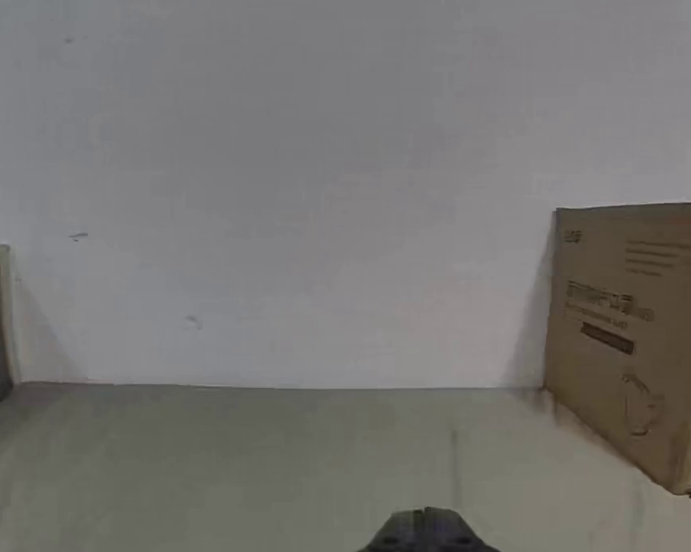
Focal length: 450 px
What's the distance from my viewpoint to pixel x=89, y=385? Report lengths in centimetres. Leave out the unit.
108.5
What's the range from the camera to pixel x=613, y=149? Report lengths in centimetres. Leave out the unit.
107.4
Would you say pixel x=469, y=303 lies more than 200 cm from where the camera is?
no
I'd like the distance from the camera to pixel x=589, y=117. Report lengths in centimetres. Leave out the unit.
106.8
Give me the range from the camera to pixel x=111, y=188. Report lengths in centimetres. Leave out the unit.
107.9
What's the camera's distance to pixel x=297, y=232? Report lengths in centimetres. Leave out the unit.
109.8
What's the z-distance of pixel x=50, y=117 from the camera? Report lengths in centimetres. Leave out the unit.
105.6
